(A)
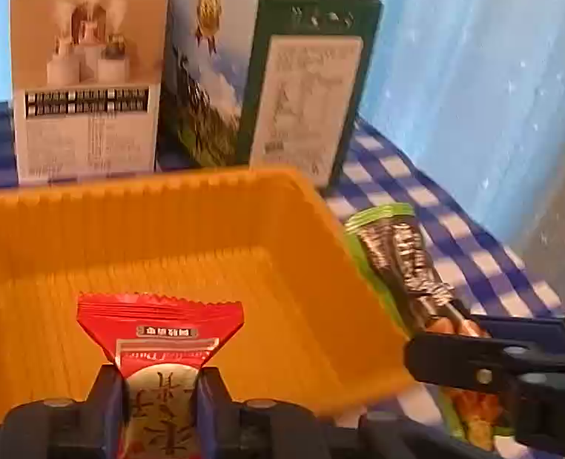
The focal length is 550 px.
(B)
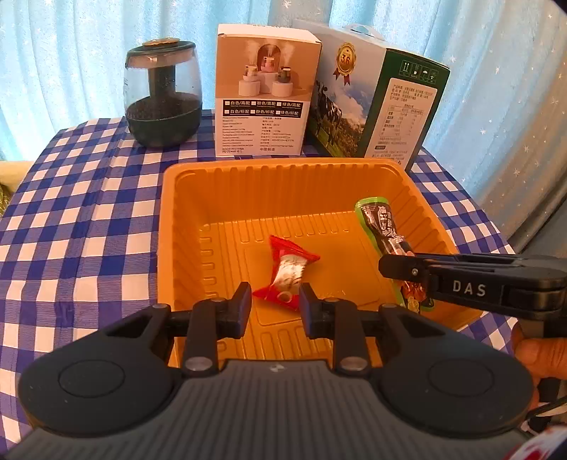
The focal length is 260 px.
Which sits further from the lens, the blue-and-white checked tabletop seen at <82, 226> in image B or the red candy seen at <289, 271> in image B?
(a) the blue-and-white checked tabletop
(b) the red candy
a
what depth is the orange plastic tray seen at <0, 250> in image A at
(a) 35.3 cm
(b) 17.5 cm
a
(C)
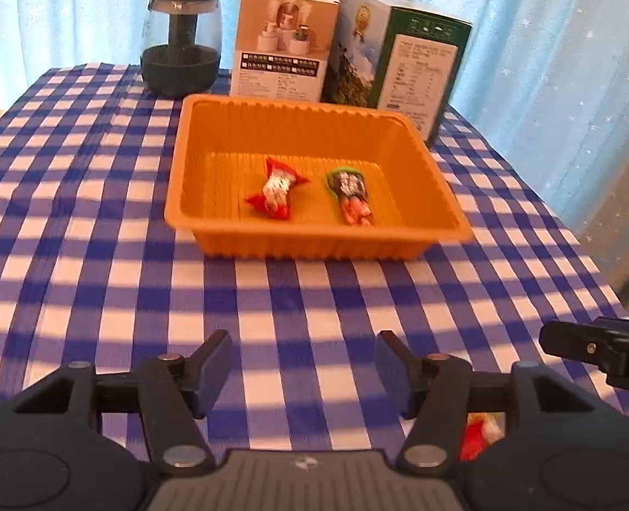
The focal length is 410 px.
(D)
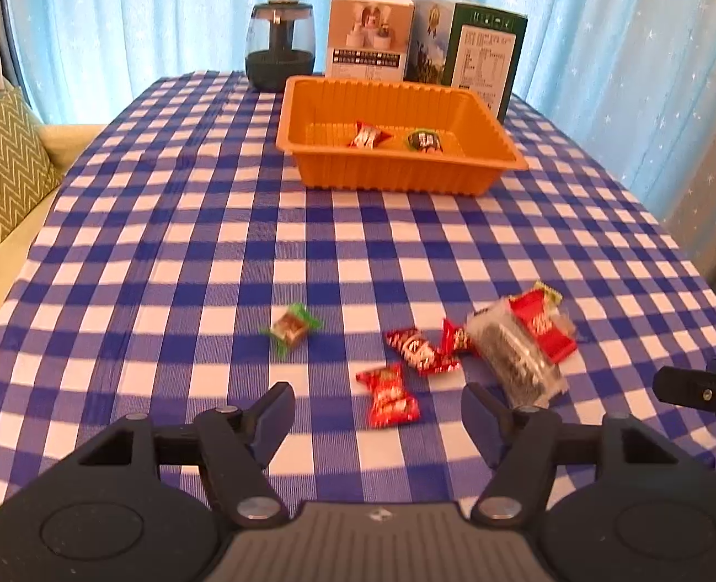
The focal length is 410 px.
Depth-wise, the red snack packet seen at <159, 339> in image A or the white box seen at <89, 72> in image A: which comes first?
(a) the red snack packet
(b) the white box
a
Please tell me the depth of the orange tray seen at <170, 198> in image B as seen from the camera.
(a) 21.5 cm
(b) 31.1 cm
a
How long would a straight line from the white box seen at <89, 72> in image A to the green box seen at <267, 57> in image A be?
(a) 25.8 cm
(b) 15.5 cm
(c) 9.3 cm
b
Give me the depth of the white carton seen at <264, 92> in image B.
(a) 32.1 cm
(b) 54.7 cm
a
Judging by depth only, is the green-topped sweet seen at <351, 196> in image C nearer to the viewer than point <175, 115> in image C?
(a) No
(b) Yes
b
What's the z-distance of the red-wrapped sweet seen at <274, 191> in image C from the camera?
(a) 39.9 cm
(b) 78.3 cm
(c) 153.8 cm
a
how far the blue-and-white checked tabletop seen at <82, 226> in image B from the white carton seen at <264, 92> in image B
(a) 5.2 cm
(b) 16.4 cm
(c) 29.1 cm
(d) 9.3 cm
c
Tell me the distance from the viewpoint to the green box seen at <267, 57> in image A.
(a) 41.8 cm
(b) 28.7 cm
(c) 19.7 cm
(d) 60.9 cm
a
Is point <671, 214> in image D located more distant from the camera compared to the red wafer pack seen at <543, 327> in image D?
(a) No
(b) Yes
b
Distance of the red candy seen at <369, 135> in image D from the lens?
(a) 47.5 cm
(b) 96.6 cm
a
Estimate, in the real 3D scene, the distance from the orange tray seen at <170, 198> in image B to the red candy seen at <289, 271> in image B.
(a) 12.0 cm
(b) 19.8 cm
a
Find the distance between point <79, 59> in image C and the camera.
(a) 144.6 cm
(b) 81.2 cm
b
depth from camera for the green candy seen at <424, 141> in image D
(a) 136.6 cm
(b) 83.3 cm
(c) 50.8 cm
c
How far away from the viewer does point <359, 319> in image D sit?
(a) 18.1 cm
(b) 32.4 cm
b
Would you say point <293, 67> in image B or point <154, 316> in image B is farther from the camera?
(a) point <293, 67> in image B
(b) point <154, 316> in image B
a
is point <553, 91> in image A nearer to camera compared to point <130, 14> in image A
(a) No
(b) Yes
a
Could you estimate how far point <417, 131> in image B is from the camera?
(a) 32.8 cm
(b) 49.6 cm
a
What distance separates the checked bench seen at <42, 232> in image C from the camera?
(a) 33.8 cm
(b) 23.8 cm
a
